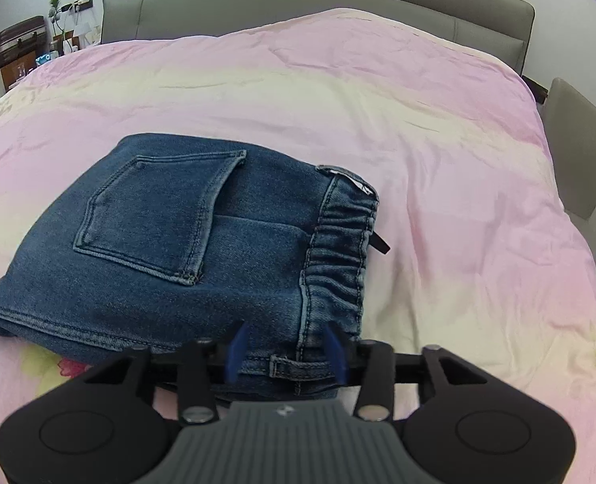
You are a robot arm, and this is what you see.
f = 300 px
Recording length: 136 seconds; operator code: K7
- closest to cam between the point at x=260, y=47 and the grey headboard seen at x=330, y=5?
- The point at x=260, y=47.
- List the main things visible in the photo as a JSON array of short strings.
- ["folded denim garment", "bed", "bedsheet", "headboard", "gripper"]
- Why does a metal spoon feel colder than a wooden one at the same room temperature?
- Metal conducts heat away from your hand faster than wood does.
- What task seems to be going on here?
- A gripper seems to be folding or handling a pair of jeans on a bed.
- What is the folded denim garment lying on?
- On the bedsheet
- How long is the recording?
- 136 seconds
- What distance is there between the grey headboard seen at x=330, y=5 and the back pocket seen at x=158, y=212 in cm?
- 100.9 cm.
